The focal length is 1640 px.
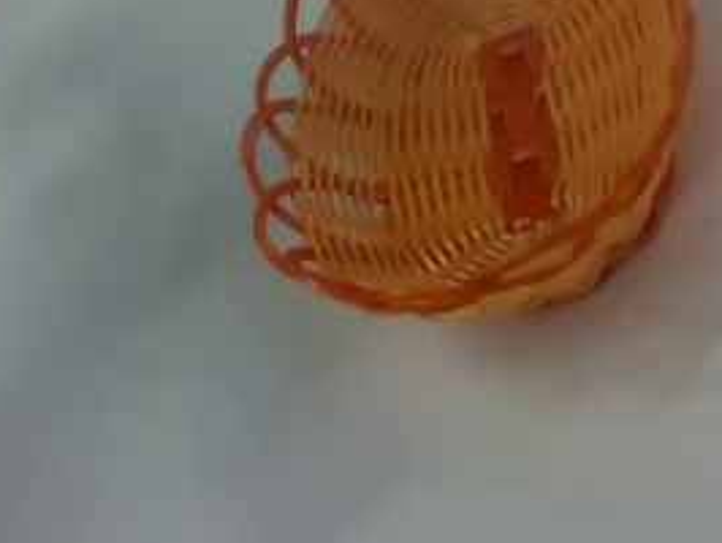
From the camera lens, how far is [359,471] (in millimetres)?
402

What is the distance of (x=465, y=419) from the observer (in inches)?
15.51

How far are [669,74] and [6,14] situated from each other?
1.151 feet

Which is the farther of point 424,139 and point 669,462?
point 424,139

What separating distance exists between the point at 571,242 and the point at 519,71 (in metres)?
0.089

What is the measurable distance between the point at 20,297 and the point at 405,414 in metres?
0.173

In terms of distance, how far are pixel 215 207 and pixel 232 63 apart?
0.068 m

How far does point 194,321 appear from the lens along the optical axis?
1.547 ft

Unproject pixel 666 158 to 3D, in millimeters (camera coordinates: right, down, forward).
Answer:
(70, -26, 379)

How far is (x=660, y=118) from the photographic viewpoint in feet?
1.245

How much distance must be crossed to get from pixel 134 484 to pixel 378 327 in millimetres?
79

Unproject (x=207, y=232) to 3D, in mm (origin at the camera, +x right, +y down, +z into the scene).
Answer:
(-46, -12, 495)

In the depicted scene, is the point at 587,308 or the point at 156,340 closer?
the point at 587,308

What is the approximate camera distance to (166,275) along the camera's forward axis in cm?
49.2

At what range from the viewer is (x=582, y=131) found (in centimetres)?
40.3

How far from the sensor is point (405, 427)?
0.402 metres

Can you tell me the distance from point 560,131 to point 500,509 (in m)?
0.096

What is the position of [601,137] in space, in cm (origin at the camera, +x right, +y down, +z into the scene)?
(5.8, -3.3, 39.8)

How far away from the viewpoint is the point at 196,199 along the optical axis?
0.507 m

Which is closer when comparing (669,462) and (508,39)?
(669,462)

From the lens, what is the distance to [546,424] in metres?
0.380
